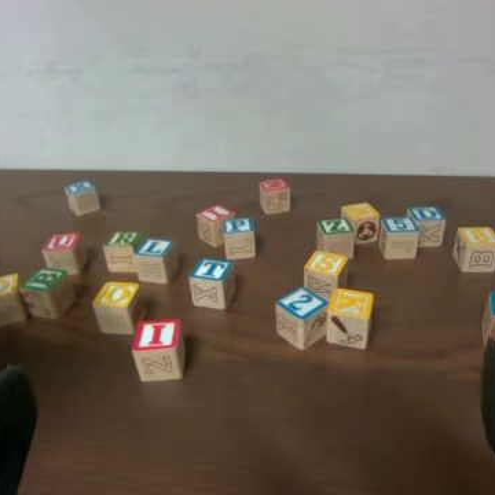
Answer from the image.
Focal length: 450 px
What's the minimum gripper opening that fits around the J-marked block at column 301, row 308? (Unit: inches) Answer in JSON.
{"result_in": 1.4}
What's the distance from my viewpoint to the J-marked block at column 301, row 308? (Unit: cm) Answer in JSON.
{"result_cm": 32.3}
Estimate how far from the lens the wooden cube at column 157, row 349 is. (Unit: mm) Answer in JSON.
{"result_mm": 296}
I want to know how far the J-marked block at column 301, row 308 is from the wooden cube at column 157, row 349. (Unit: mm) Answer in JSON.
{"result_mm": 105}
